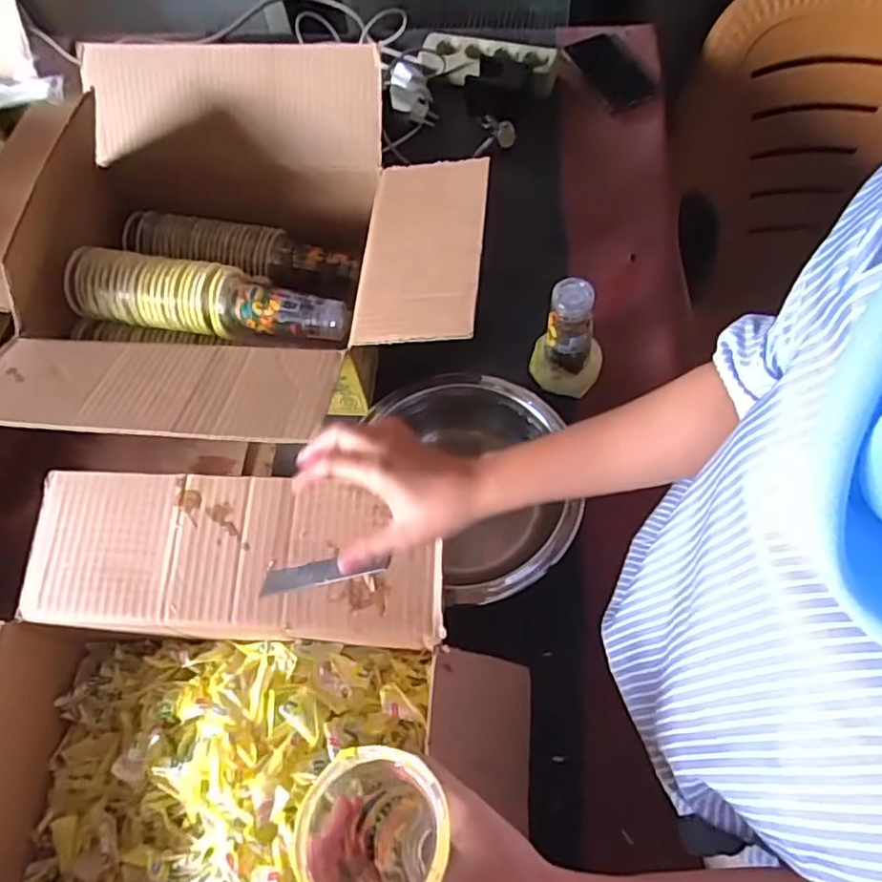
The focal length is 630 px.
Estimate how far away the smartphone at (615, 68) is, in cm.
91.6
